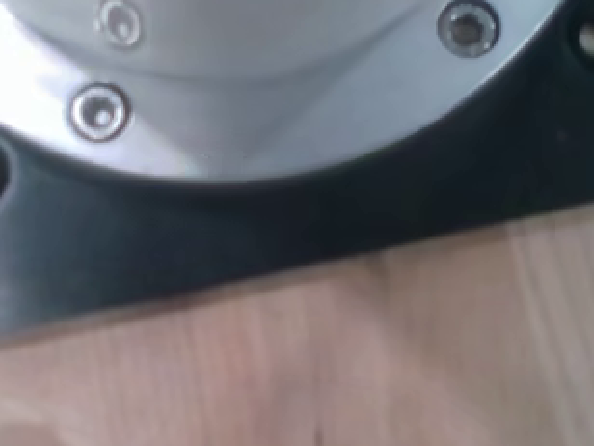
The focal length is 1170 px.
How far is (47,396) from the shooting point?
17.7 cm

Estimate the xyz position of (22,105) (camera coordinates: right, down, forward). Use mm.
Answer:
(-39, -17, 167)

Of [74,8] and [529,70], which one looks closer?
[74,8]

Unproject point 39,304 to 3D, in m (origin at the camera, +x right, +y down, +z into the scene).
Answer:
(-0.039, 0.012, 0.175)

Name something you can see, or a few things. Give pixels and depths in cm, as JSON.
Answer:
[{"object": "black base plate", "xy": [267, 203], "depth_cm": 17.7}]

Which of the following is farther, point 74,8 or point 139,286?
point 139,286

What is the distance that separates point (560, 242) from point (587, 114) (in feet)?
0.064

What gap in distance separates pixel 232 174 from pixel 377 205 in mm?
24

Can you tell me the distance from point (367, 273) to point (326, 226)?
0.39 inches

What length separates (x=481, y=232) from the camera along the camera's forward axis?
0.593 ft

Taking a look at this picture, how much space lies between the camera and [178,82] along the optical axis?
167 millimetres

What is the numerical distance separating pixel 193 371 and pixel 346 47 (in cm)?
5.4

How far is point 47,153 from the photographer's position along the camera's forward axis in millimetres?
170

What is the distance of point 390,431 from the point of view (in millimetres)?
177

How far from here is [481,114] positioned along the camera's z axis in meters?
0.179

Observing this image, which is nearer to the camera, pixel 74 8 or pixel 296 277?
pixel 74 8

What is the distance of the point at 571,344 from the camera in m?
0.179

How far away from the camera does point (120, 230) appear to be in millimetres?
177
